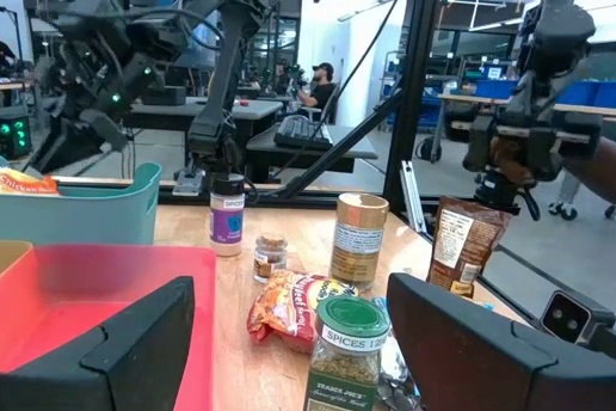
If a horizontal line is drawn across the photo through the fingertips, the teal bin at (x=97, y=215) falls above it.
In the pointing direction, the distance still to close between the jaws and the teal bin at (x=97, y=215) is 27.0 cm.
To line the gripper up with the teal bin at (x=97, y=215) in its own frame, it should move 16.8 cm left and 7.5 cm down.
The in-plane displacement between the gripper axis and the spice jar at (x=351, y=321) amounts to 4.6 cm right and 7.5 cm down.
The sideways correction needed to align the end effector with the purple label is 5.1 cm left.
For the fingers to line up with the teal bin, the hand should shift 16.8 cm left.
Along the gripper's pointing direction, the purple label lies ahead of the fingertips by 40.2 cm.
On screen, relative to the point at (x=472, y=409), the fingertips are higher.
